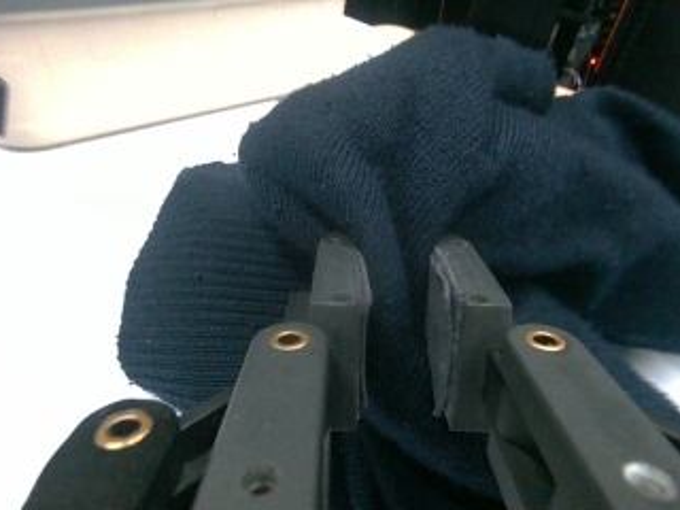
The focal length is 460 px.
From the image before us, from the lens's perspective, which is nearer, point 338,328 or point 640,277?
point 338,328

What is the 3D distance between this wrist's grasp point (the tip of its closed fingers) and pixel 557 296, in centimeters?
5.0

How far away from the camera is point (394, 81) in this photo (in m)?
0.10

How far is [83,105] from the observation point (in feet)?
0.88

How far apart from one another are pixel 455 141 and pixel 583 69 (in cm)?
193.7

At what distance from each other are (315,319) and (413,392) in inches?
1.26

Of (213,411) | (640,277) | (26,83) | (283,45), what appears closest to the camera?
(213,411)

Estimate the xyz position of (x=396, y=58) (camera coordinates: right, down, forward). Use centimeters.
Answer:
(1.3, -4.6, 10.7)

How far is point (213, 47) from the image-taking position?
294mm

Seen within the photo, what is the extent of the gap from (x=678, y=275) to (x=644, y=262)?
0.041ft

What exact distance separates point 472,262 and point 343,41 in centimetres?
43.9

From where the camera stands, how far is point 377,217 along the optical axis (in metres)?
0.10

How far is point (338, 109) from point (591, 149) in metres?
0.06

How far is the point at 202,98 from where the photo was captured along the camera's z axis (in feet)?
1.02

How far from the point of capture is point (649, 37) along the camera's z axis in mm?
1451

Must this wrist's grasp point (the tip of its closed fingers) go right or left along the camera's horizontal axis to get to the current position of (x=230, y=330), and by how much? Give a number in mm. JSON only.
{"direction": "left", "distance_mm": 42}

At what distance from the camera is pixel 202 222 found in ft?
0.49

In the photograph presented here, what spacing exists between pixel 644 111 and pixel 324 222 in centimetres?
14.8

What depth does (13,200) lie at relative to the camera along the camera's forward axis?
23.7cm

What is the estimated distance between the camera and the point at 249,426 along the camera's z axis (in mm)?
54

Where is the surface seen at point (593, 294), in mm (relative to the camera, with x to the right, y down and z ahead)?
(70, 11, 125)

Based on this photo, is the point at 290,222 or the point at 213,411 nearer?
the point at 213,411

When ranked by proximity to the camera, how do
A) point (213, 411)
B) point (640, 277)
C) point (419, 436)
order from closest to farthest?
1. point (213, 411)
2. point (419, 436)
3. point (640, 277)

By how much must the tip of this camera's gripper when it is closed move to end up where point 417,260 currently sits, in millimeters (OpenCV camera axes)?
(5, -5, -12)

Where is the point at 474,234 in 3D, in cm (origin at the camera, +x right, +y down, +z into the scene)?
(3.1, -0.5, 10.6)

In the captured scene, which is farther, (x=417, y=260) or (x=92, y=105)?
(x=92, y=105)

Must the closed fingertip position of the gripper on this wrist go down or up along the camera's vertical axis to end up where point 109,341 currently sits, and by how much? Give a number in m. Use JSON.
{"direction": "down", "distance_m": 0.026}
